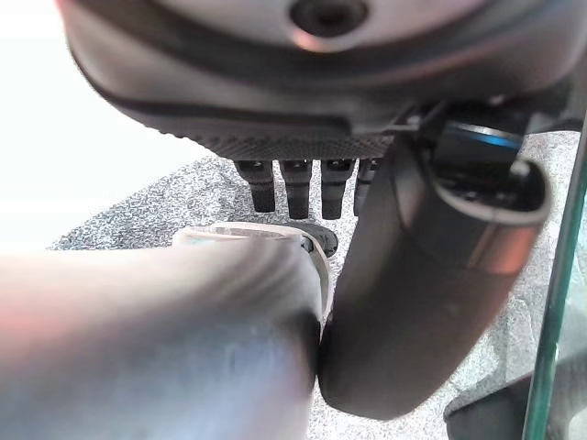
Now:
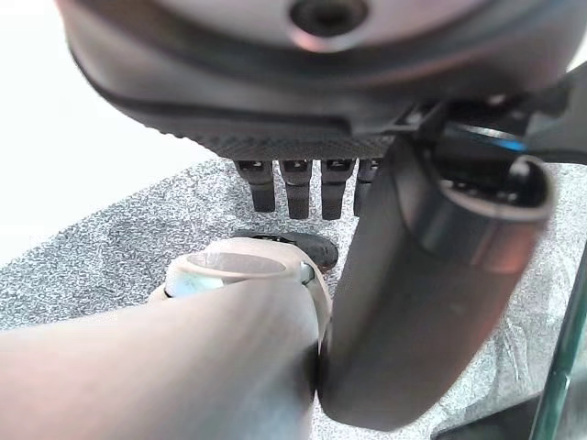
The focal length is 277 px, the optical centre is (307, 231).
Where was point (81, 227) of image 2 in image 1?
[84, 230]
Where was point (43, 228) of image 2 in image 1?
[47, 233]
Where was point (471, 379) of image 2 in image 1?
[479, 355]
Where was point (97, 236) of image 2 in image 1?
[100, 238]
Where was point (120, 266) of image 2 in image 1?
hidden
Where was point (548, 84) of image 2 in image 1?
on the gripper
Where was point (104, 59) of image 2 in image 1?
on the gripper
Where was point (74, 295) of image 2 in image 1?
hidden
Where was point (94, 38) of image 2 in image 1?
on the gripper
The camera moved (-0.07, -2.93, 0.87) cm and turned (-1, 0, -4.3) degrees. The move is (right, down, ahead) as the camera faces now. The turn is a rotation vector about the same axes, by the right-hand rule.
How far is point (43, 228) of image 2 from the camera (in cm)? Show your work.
In image 1: (47, 233)
Lens distortion: small
Without the rotation = (47, 233) rotated by (1, 0, 4.3) degrees = (48, 209)
Parallax in y = 209 - 228 = -19 px
Pixels from centre = 209 - 231 = -22 px
Depth = (focal length · move down - pixels from centre · move ahead) / parallax = (277 · (-2.93) - (-22) · 0.87) / (-19) = (-811.61 - (-19.14)) / (-19) = -792.47 / (-19) = 41.7 cm
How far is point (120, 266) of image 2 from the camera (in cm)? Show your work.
In image 1: hidden, so can't triangulate
Depth ≈ 44.0 cm
